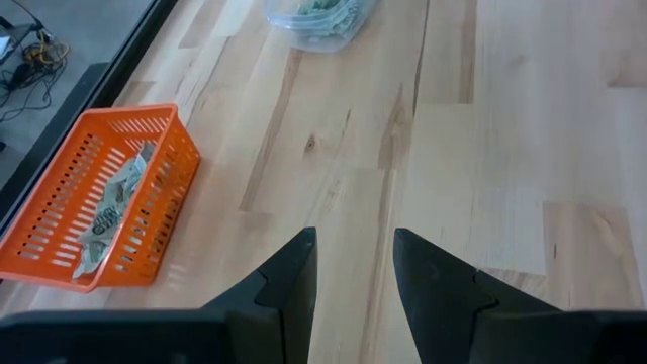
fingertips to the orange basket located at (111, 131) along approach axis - 211 mm
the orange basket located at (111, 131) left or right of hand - left
